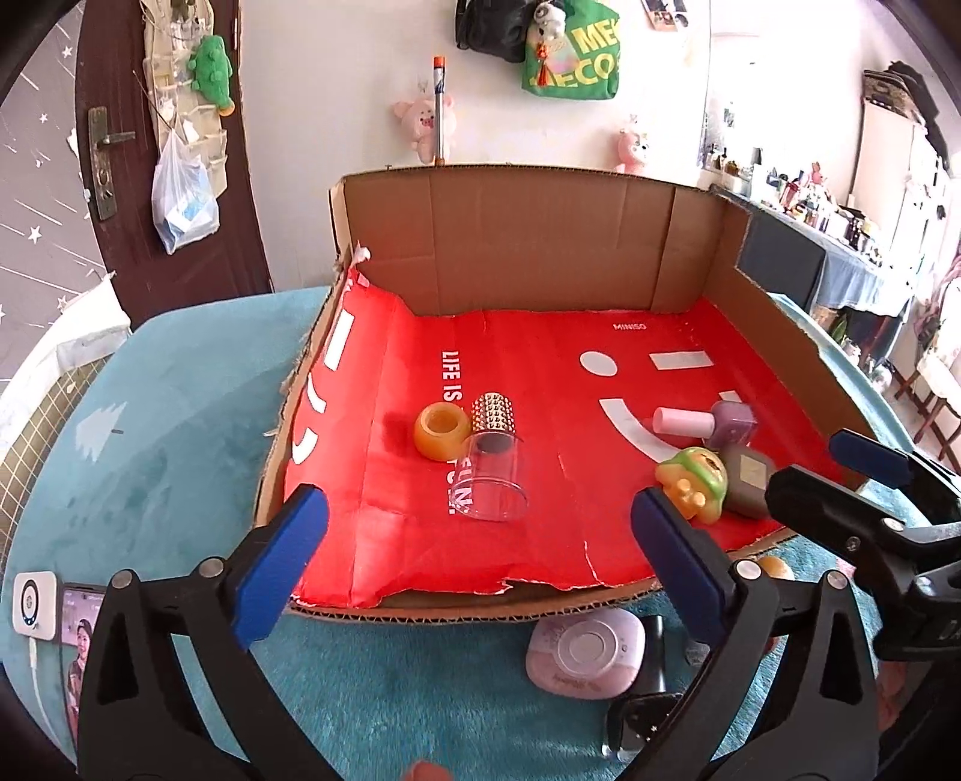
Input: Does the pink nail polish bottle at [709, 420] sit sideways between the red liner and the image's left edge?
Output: no
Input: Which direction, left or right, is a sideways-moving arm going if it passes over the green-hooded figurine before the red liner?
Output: left
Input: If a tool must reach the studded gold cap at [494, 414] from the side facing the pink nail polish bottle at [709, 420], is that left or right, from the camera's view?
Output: right
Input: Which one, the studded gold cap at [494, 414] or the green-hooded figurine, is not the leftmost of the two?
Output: the green-hooded figurine
